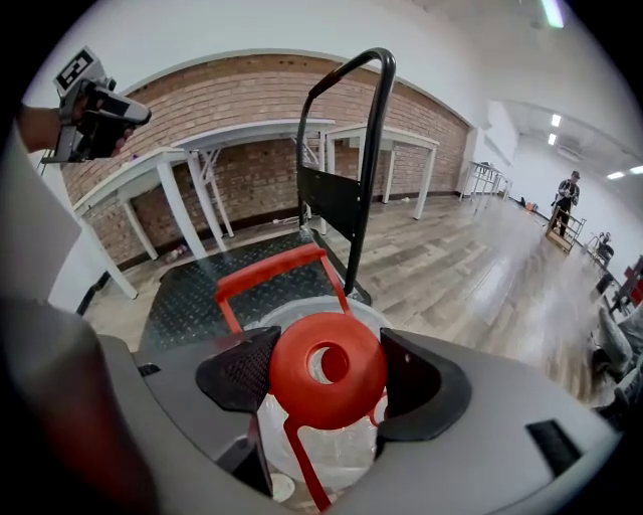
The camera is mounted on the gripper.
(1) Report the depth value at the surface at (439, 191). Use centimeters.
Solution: Roughly 211.7 centimeters.
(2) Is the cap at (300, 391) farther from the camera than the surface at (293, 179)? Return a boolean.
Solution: False
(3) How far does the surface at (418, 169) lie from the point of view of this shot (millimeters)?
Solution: Roughly 1695 millimeters.
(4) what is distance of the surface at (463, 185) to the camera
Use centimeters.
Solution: Roughly 212.4 centimeters.
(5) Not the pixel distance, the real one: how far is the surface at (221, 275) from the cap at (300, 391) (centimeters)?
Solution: Roughly 68.1 centimeters.
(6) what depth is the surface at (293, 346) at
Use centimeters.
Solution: Roughly 7.3 centimeters.
